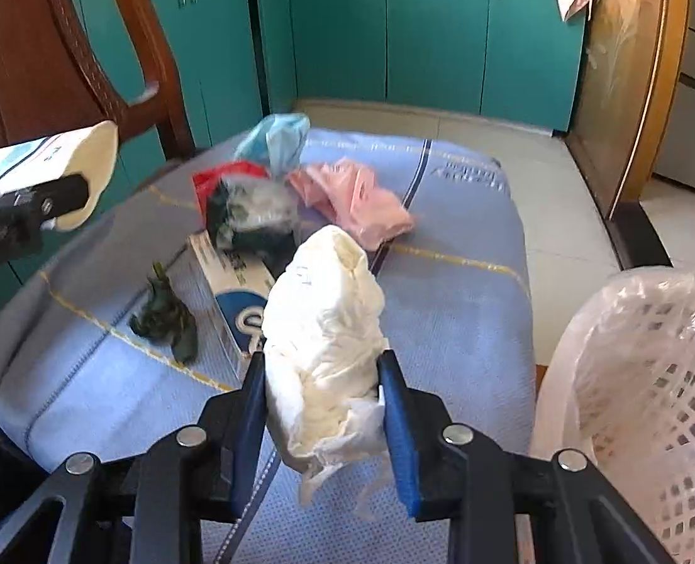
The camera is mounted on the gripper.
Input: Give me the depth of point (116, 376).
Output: approx. 8.7 inches
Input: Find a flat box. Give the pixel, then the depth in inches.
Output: (231, 291), 9.4 inches
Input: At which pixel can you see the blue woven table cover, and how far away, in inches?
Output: (458, 297), 10.3 inches
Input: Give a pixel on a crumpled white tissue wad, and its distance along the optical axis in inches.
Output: (326, 335), 4.4 inches
